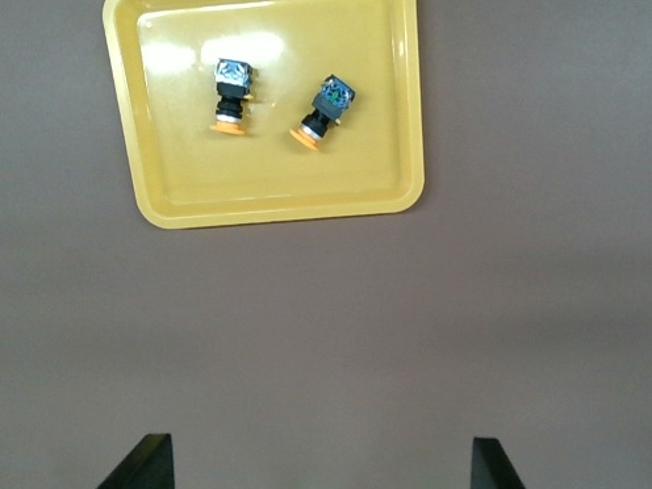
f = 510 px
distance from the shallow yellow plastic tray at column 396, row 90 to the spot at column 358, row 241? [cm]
18.2
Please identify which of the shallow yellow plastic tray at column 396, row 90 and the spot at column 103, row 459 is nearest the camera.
shallow yellow plastic tray at column 396, row 90
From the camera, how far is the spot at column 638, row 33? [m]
0.543
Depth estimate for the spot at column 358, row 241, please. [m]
0.624
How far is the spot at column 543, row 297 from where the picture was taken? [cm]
61.7
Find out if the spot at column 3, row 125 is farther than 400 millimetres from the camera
Yes.
